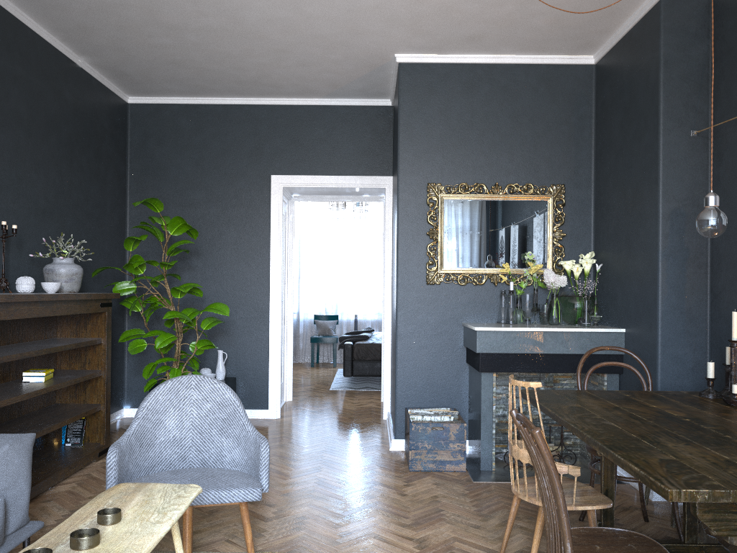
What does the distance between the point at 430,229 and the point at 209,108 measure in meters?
2.63

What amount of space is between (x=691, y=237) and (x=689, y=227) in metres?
0.06

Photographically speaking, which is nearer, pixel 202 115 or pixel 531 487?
pixel 531 487

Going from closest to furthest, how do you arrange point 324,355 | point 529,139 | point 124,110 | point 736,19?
point 736,19 < point 529,139 < point 124,110 < point 324,355

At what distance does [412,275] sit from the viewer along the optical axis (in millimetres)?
4859

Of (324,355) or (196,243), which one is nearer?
(196,243)

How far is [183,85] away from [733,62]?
13.9 ft

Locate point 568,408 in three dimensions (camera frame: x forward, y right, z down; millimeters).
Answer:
(2669, 838, 510)

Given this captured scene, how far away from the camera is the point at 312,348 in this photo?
32.6 ft

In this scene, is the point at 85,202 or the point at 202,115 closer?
the point at 85,202

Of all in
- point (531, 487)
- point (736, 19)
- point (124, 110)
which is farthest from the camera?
point (124, 110)

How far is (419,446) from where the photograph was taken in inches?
168

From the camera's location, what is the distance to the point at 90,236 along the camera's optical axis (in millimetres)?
5236

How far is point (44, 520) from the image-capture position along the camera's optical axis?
3300 mm

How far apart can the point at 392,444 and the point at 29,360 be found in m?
2.60

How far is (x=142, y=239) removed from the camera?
4.79m

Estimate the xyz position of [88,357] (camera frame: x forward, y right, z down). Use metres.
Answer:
(4.61, -2.02, 0.51)

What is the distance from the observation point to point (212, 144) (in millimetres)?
6012

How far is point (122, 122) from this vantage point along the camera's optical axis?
5890 millimetres

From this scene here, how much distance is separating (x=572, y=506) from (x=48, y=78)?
14.3ft

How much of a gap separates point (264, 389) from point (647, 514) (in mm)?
3600

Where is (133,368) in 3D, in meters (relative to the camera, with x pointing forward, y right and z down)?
(6.00, -2.21, 0.77)

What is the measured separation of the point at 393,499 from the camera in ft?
12.1
